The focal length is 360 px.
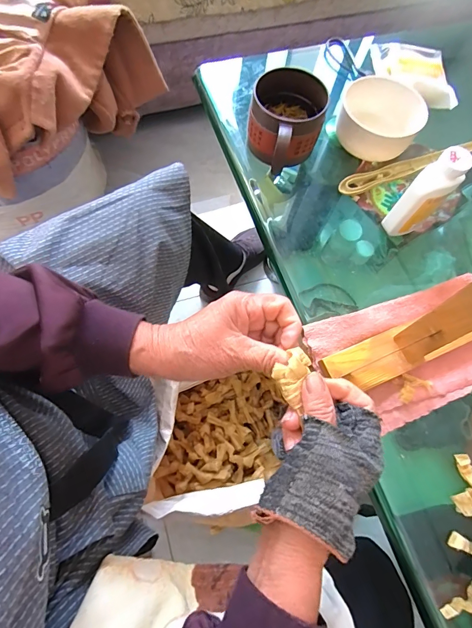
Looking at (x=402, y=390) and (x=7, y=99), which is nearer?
(x=402, y=390)

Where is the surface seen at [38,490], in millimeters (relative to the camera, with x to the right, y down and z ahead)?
(-137, 122, 254)

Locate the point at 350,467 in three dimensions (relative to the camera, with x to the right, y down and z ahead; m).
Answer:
(0.076, 0.102, 0.249)

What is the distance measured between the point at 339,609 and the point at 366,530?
0.28 m

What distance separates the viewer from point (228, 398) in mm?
718

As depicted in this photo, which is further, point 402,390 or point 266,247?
point 266,247

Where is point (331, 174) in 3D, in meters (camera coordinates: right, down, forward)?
(0.149, -0.220, 0.567)

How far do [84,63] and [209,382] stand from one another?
625 mm

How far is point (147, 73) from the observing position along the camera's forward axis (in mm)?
690

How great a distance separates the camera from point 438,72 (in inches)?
21.13

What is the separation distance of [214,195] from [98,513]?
873 millimetres

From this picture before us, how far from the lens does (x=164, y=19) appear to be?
773mm

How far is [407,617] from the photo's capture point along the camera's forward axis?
0.47 metres

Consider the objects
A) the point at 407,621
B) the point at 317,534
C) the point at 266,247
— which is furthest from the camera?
the point at 266,247

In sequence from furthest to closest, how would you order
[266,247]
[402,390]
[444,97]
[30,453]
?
[266,247], [444,97], [402,390], [30,453]

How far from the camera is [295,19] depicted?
34.49 inches

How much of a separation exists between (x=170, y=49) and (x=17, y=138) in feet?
1.59

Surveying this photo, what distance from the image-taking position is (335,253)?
75.2 centimetres

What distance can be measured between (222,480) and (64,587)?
0.34 meters

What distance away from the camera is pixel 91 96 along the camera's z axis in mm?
647

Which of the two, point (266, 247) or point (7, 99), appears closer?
point (7, 99)

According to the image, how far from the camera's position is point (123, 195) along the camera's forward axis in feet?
1.47

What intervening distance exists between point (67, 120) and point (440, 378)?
2.297 feet
